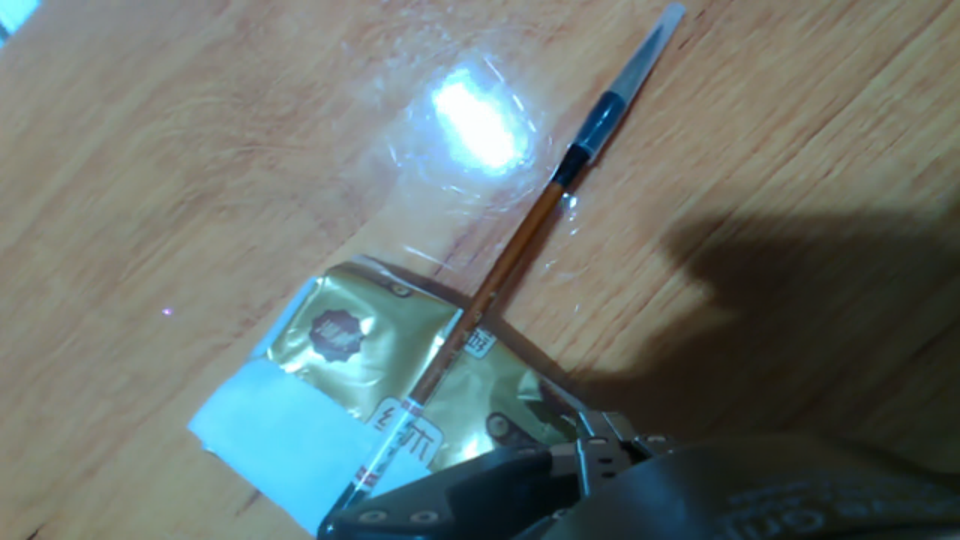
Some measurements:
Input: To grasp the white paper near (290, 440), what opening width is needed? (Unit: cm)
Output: 5.9 centimetres
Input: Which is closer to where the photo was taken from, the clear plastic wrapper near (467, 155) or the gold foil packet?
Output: the gold foil packet
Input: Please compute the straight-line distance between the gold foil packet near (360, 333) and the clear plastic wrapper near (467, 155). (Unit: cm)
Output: 8.9 centimetres
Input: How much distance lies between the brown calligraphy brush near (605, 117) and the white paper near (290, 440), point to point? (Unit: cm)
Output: 16.7 centimetres
